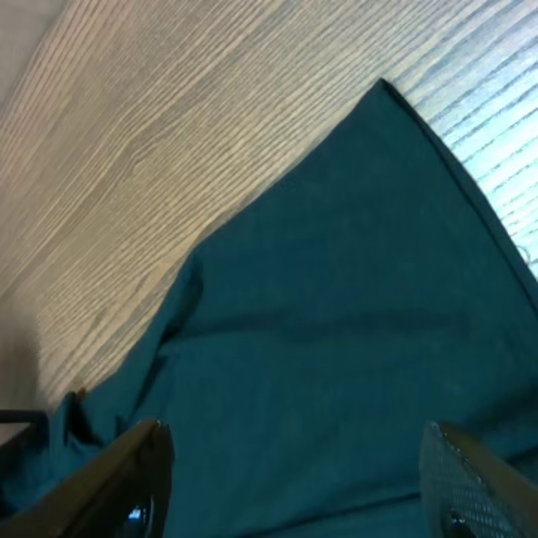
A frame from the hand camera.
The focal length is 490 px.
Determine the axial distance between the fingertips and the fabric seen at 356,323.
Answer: 19.0cm
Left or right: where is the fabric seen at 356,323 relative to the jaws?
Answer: right
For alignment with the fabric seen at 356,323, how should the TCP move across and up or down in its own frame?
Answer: right: 3.7cm and down: 8.7cm
